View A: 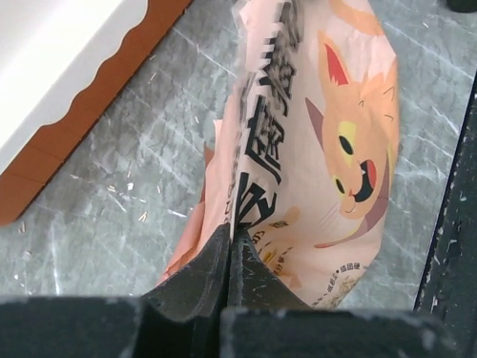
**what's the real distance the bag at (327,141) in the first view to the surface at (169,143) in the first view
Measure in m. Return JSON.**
{"result_m": 0.193}

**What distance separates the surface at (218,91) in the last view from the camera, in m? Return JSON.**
{"result_m": 0.349}

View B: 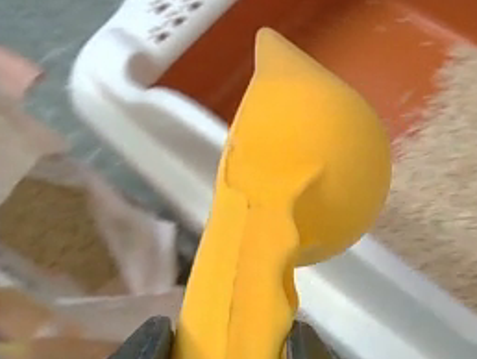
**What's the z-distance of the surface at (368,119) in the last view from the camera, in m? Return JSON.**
{"result_m": 0.204}

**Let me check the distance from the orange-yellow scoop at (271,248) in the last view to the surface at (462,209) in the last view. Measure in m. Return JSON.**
{"result_m": 0.356}

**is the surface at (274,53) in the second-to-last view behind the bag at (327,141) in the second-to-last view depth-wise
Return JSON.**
{"result": false}

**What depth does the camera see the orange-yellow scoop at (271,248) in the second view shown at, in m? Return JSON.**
{"result_m": 0.157}

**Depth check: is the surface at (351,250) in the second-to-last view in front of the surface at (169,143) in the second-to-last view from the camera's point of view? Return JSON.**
{"result": true}

